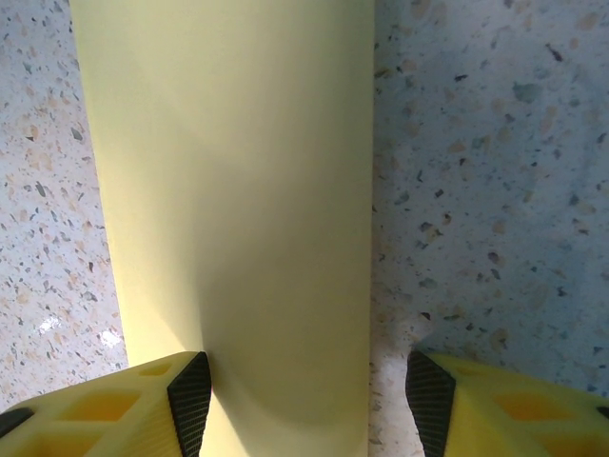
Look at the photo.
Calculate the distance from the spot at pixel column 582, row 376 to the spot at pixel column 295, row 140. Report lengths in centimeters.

roughly 8.0 centimeters

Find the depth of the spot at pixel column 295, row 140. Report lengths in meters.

roughly 0.078 meters

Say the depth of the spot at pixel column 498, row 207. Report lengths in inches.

roughly 3.0 inches

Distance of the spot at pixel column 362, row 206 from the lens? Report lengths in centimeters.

roughly 8.3 centimeters

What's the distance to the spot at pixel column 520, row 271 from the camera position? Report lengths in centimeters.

roughly 7.8 centimeters

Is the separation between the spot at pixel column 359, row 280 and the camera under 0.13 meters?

yes

